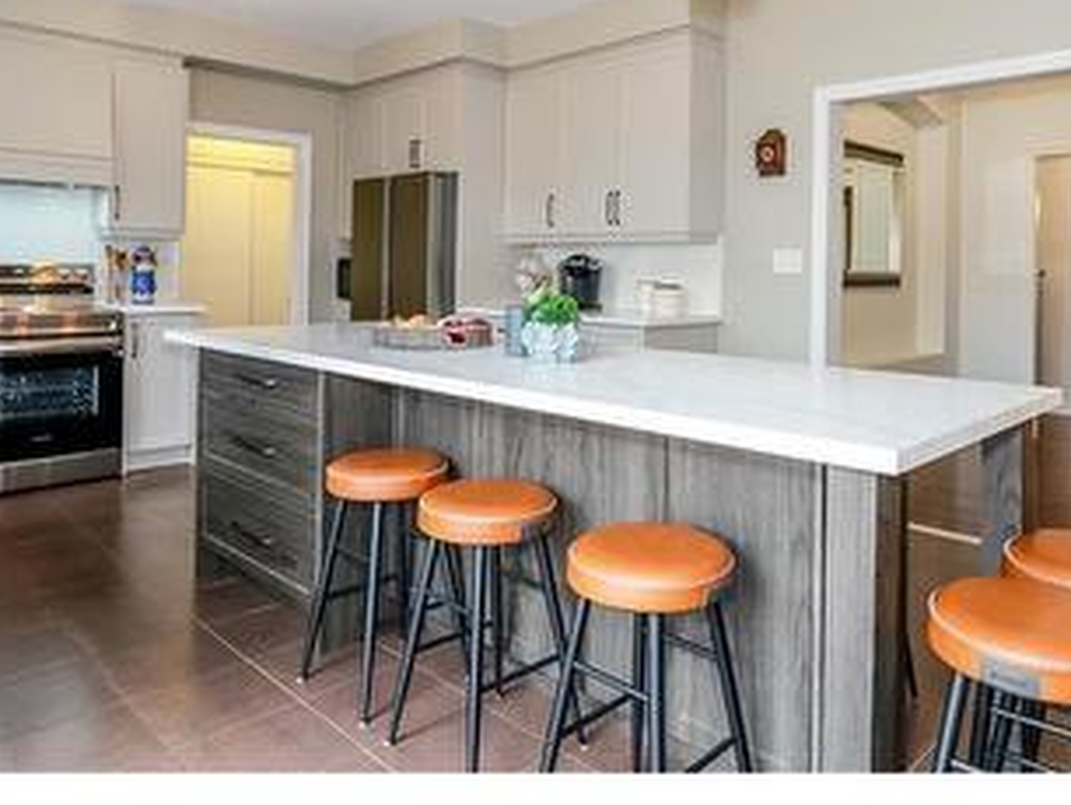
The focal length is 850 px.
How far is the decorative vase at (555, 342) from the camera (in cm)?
238.5
